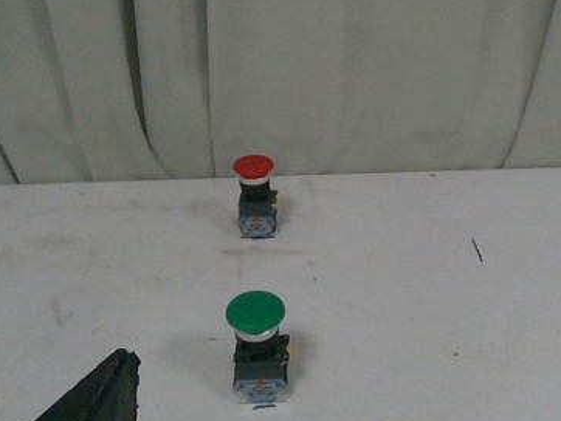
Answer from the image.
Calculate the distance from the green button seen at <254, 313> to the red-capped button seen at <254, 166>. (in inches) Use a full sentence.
The distance separating the green button seen at <254, 313> and the red-capped button seen at <254, 166> is roughly 8.4 inches.

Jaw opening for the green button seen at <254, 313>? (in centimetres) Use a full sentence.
The span of the green button seen at <254, 313> from edge to edge is 3.7 centimetres.

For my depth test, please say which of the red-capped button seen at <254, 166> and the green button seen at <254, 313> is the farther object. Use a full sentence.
Comparing the green button seen at <254, 313> and the red-capped button seen at <254, 166>, the more distant object is the red-capped button.

